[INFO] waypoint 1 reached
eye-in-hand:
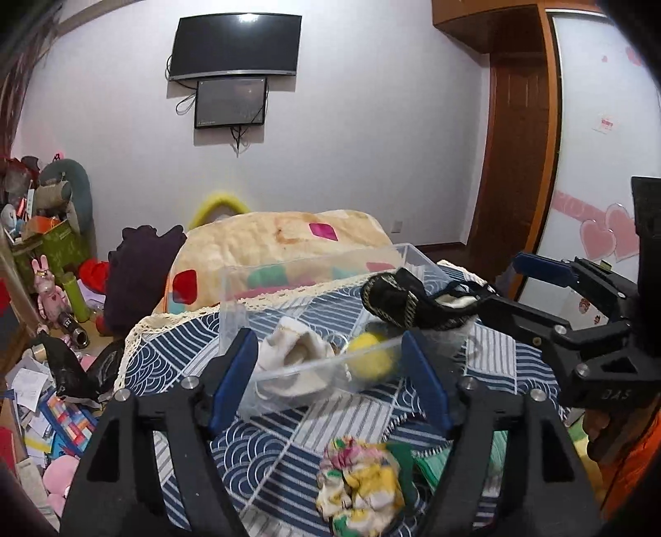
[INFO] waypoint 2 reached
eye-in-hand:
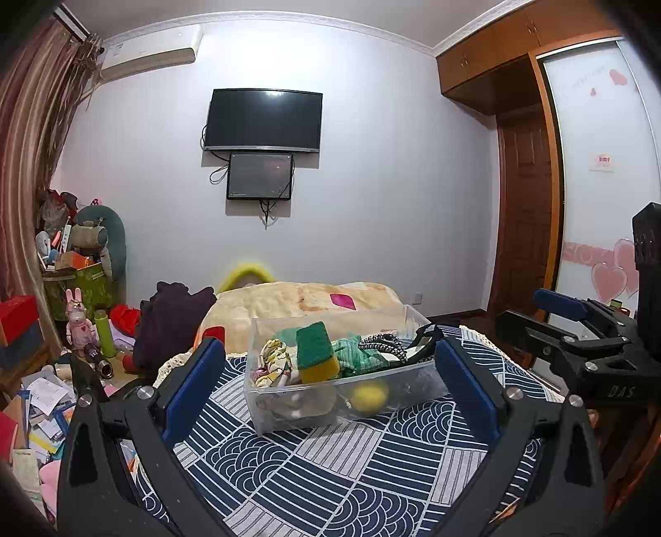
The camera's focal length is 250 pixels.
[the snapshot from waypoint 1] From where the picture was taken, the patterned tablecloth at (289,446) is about 0.183 m away.
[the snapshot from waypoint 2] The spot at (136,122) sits 1.143 m from the camera.
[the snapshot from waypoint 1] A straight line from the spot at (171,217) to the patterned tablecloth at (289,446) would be 1.543 m long.
